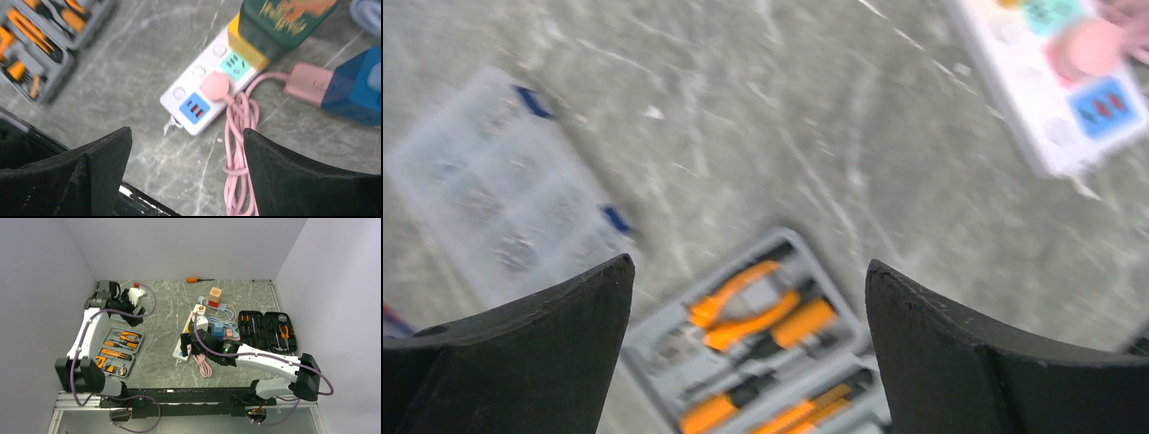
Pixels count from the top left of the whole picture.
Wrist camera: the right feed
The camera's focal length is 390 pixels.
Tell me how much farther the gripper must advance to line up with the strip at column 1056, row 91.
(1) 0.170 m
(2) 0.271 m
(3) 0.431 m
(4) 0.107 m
1
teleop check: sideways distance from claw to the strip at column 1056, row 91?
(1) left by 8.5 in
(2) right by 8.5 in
2
